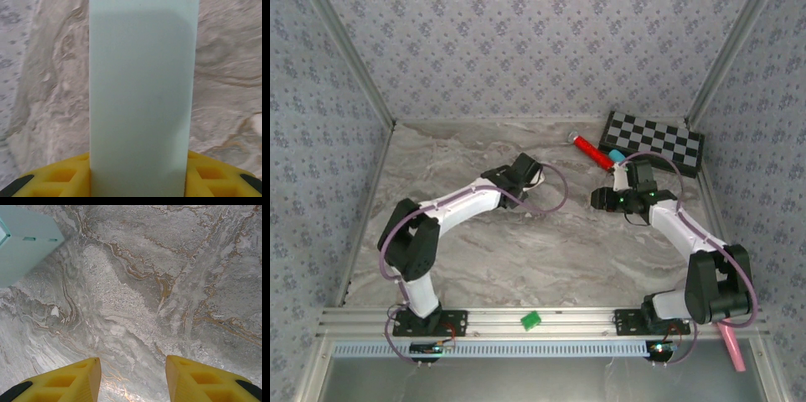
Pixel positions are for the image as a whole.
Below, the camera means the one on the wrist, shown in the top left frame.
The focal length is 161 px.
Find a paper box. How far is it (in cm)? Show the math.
Position in the image: (141, 90)
Opposite edges: (89, 98), (191, 98)
Apparent size = 191 - 89 = 102 px
Real size ≈ 4.0 cm
Depth = focal length × real size / apparent size = 161 × 4.0 / 102 = 6.3 cm
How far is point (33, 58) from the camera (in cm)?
35.6
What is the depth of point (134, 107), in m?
0.063
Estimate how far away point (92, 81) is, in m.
0.065
